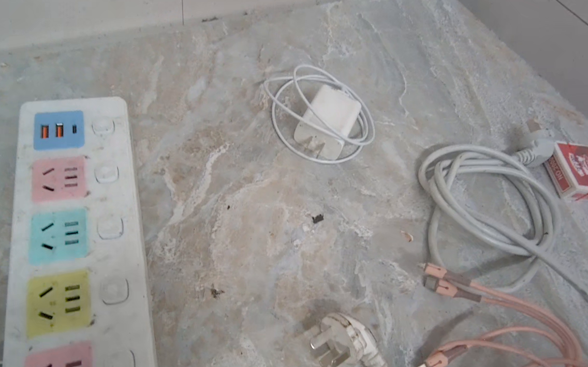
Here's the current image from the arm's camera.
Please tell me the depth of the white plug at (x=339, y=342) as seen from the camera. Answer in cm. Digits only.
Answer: 23.3
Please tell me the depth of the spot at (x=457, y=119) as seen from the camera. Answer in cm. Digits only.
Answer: 42.6
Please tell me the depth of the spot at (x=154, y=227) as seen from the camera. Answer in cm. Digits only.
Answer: 26.0
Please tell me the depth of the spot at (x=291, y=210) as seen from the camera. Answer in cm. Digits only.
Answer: 30.2
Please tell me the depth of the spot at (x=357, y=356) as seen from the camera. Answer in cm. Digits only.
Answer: 22.4
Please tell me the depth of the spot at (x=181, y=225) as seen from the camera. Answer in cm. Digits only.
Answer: 26.7
